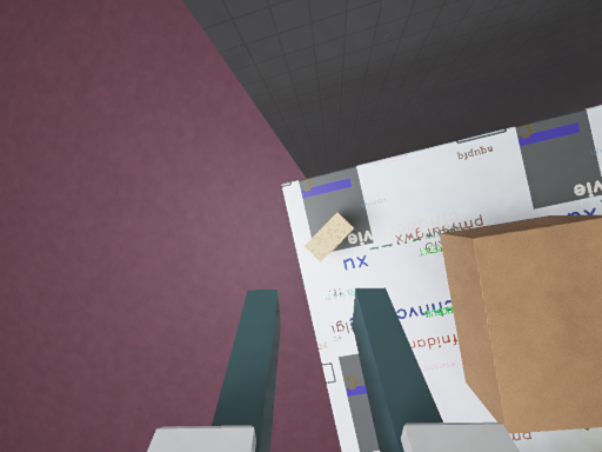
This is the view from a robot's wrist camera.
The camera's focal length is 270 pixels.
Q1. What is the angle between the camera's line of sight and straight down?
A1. around 7 degrees

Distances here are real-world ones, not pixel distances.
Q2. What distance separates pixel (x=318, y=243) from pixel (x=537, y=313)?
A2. around 0.245 m

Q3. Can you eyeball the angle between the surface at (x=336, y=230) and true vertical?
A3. around 90 degrees

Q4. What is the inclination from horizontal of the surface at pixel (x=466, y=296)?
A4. around 90 degrees

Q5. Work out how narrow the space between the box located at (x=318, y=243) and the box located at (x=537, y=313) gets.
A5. around 0.124 m

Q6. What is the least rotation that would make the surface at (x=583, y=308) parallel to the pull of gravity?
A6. around 90 degrees

